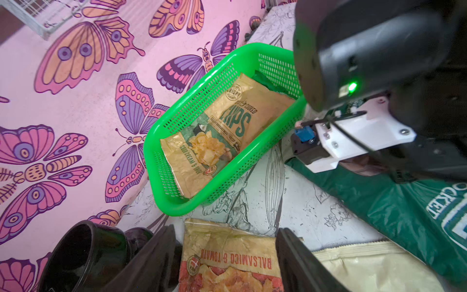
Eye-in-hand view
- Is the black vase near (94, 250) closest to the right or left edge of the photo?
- left
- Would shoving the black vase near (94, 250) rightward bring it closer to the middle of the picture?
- yes
